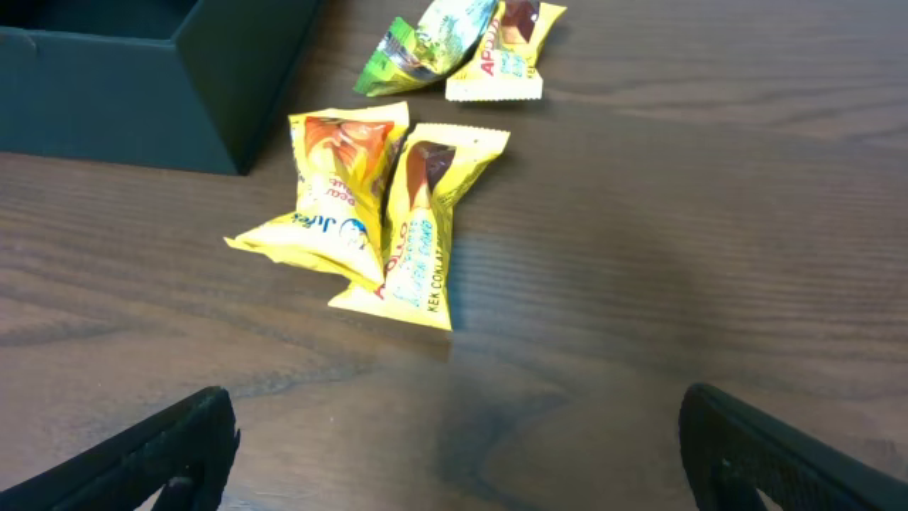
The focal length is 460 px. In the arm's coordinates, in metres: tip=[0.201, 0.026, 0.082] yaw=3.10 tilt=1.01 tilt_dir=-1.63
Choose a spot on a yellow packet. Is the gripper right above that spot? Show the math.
Yellow packet: at (449, 154)
Spot straight below the gripper: (443, 482)
Error right in the image ≈ 0.000 m
Error up in the image ≈ 0.137 m
Image right, in the arm's axes = (cos(yaw), sin(yaw)) = (cos(3.10), sin(3.10)) = (-0.999, 0.042)
Image up, in the arm's axes = (-sin(yaw), cos(yaw)) = (-0.042, -0.999)
Move = error right × image right + error up × image up = 0.000 × (-0.999, 0.042) + 0.137 × (-0.042, -0.999) = (-0.006, -0.137) m
Target = tip + move = (0.201, 0.026) + (-0.006, -0.137) = (0.195, -0.111) m
Length of the move = √((-0.006)² + (-0.137)²) = 0.137 m
Lined up (within 0.02 m)? 0.137 ≥ 0.02, so no
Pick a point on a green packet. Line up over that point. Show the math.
Green packet: at (417, 54)
Spot straight below the gripper: (443, 482)
Error right in the image ≈ -0.017 m
Error up in the image ≈ 0.211 m
Image right, in the arm's axes = (cos(yaw), sin(yaw)) = (cos(3.10), sin(3.10)) = (-0.999, 0.042)
Image up, in the arm's axes = (-sin(yaw), cos(yaw)) = (-0.042, -0.999)
Move = error right × image right + error up × image up = -0.017 × (-0.999, 0.042) + 0.211 × (-0.042, -0.999) = (0.008, -0.212) m
Target = tip + move = (0.201, 0.026) + (0.008, -0.212) = (0.209, -0.186) m
Length of the move = √(0.008² + (-0.212)²) = 0.212 m
Lined up to begin with (within 0.02 m)? 0.212 ≥ 0.02, so no
